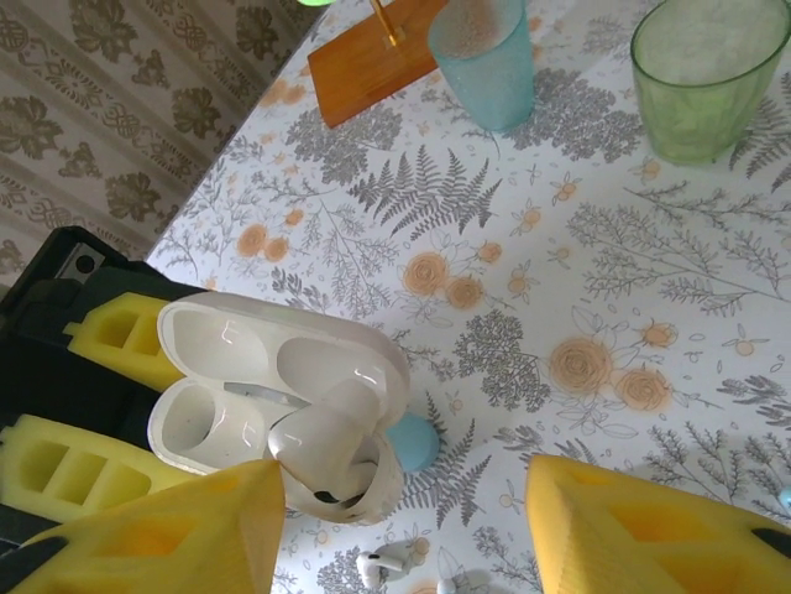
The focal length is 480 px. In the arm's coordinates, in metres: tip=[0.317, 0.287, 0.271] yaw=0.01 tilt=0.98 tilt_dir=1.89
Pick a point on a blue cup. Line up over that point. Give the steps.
Blue cup: pixel (485, 62)
Going straight down, the gripper lands at: (570, 520)
Gap right in the image ≈ 0.002 m
Gap up in the image ≈ 0.305 m
Image right, in the arm's axes = (cos(yaw), sin(yaw)) = (cos(0.01), sin(0.01)) = (1.000, 0.010)
Image up, in the arm's axes = (-sin(yaw), cos(yaw)) = (-0.010, 1.000)
Move = gap right × image right + gap up × image up = 0.002 × (1.000, 0.010) + 0.305 × (-0.010, 1.000) = (-0.001, 0.305) m
New position = tip + move = (0.317, 0.287) + (-0.001, 0.305) = (0.316, 0.592) m
Distance to move = √((-0.001)² + 0.305²) = 0.305 m
Lined up to begin with (within 0.02 m)? 0.305 ≥ 0.02, so no
